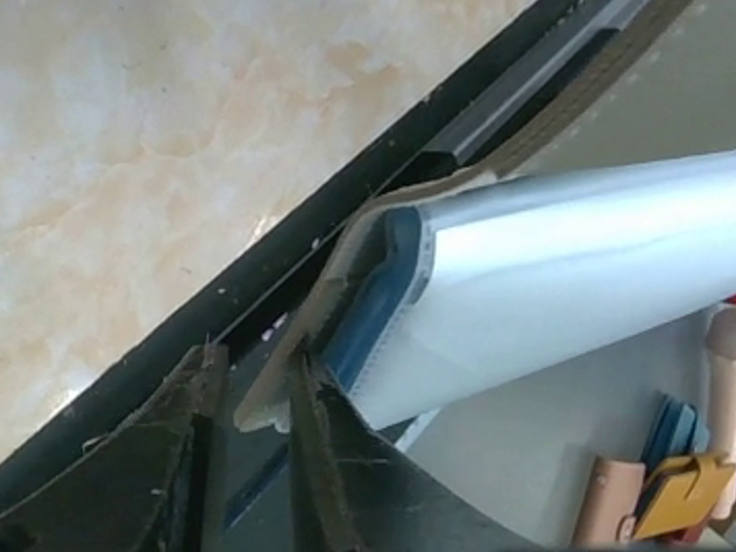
Which is farther out, the surface at <114, 499> or the surface at <602, 172>?
=> The surface at <602, 172>.
How far is the surface at <135, 3> from where the picture was taken (cm)?
=> Approximately 29.5 cm.
Less than 19 cm between the lens and the surface at <280, 127>?
=> No.
The surface at <342, 102> from the surface at <114, 499>, distance (cm)?
=> Approximately 32.6 cm.
